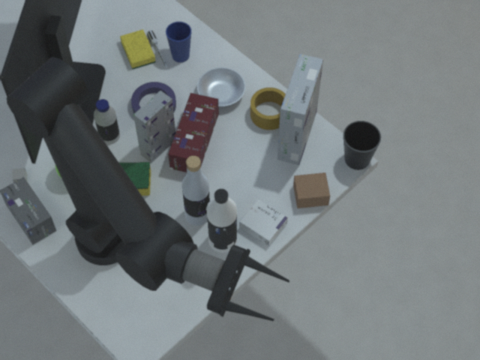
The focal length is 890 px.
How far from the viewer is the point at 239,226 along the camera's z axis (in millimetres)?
2064

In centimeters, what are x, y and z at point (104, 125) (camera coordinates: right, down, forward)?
(-32.1, -12.9, 211.8)

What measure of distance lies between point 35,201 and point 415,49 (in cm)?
179.8

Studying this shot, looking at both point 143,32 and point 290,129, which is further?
point 143,32

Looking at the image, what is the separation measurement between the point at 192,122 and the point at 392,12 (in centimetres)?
154.4

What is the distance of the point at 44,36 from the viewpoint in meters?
2.012

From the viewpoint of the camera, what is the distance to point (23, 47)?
1.873 meters

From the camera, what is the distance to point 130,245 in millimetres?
1634

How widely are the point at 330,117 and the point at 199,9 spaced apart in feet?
2.276

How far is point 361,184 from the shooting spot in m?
3.026

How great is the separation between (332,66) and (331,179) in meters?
1.230

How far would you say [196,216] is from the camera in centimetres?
203.4

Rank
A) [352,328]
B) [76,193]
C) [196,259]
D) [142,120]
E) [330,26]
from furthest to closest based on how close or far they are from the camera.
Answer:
1. [330,26]
2. [352,328]
3. [142,120]
4. [76,193]
5. [196,259]

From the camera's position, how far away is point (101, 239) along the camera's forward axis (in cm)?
191.7

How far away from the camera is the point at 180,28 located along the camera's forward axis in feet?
7.478

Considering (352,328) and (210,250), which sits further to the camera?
(352,328)

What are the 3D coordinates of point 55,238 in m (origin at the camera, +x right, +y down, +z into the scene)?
(-0.424, 0.134, 2.056)
